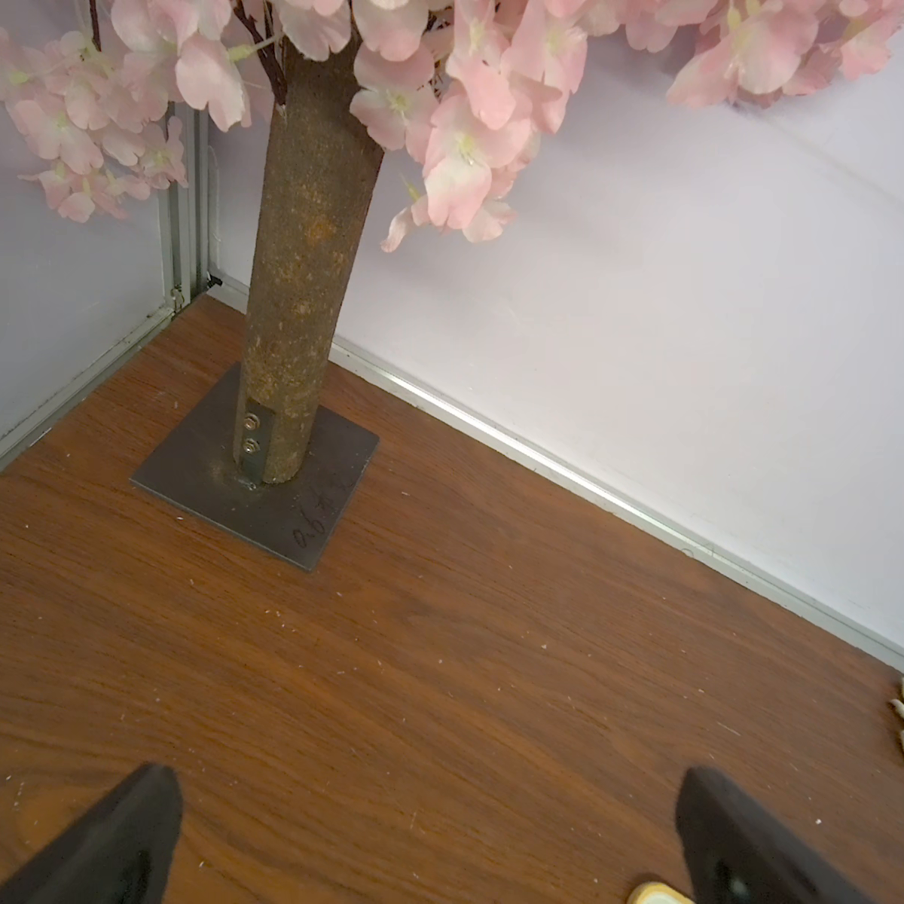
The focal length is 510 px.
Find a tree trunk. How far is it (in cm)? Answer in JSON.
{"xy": [322, 158], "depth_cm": 21.7}
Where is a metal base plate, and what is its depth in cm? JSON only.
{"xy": [282, 516], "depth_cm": 38.5}
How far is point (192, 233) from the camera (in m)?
0.47
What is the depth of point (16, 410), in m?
0.40
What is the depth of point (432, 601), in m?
0.39
